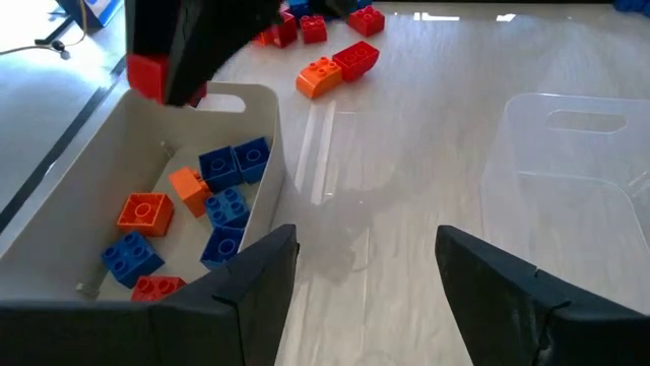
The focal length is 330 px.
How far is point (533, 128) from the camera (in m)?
0.265
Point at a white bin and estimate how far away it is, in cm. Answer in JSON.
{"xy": [152, 138], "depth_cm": 31.2}
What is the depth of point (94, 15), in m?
2.201
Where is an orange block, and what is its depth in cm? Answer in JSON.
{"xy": [319, 79], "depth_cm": 36.9}
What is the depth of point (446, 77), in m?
0.387
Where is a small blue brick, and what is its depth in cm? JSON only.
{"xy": [132, 259], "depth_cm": 25.5}
